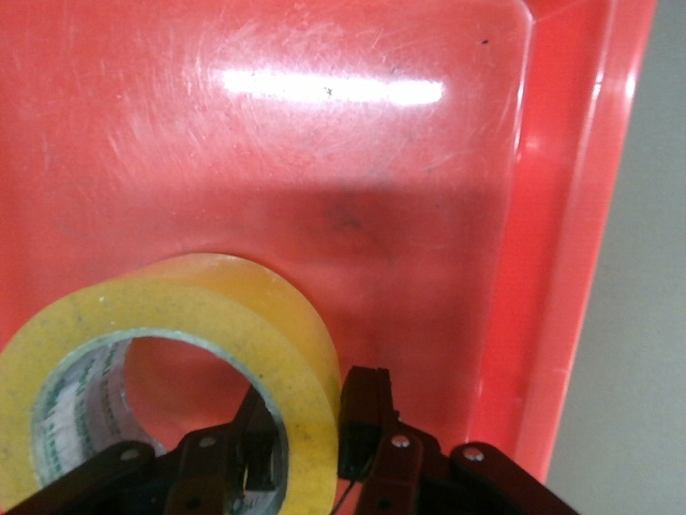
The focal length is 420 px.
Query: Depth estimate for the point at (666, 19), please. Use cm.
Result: 14.8 centimetres.
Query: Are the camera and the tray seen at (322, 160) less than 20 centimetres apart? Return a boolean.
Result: True
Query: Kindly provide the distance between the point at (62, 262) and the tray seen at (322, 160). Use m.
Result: 0.116 metres.
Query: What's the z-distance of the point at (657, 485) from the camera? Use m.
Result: 0.199 metres.
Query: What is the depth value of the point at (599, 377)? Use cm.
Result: 18.5 centimetres.
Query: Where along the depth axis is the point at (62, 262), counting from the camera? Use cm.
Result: 17.2 centimetres.
